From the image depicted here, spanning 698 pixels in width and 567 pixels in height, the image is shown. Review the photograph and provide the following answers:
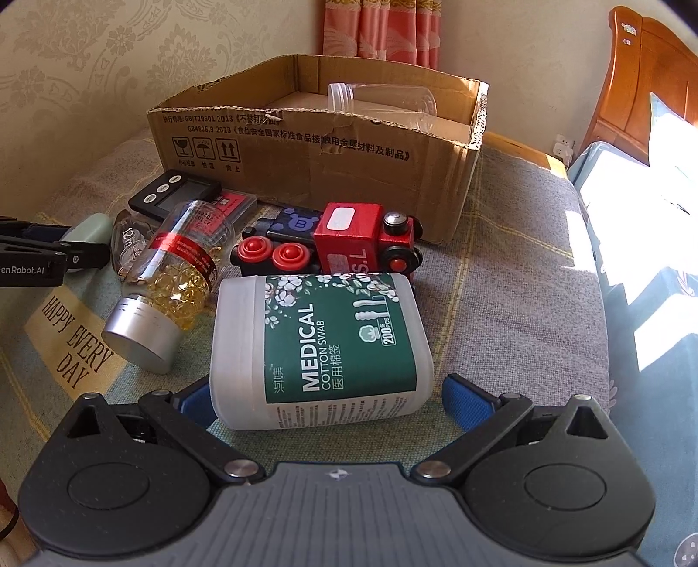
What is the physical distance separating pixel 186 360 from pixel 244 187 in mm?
140

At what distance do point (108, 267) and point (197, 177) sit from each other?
10.1 centimetres

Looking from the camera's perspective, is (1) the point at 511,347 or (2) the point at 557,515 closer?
(2) the point at 557,515

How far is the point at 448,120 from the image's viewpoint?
34.3 cm

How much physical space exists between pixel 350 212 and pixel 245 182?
0.113m

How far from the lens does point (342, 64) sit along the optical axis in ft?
1.111

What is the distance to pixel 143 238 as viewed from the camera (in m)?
0.191

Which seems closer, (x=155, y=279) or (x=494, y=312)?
(x=155, y=279)

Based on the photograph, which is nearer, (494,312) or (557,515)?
(557,515)

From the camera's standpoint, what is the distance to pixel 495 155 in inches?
12.46

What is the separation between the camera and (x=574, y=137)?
3.247 ft

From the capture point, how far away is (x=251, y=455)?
0.132m

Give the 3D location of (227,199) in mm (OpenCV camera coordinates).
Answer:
(-84, -76, 228)

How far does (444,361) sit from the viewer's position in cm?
16.3

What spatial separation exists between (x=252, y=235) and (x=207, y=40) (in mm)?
489

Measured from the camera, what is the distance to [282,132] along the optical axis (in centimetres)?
18.3

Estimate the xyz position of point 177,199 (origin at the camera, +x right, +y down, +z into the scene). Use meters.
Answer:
(-0.122, -0.076, 0.217)

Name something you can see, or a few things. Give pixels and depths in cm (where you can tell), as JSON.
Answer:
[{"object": "clear jar", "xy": [380, 103]}, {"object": "cotton swab tub", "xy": [319, 349], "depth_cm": 11.8}, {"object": "pale blue ball", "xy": [90, 231], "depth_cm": 19.3}, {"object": "blanket", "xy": [515, 297], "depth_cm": 19.0}, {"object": "open cardboard box", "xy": [314, 162], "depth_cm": 19.3}, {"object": "red toy train", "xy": [362, 249], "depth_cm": 15.1}]
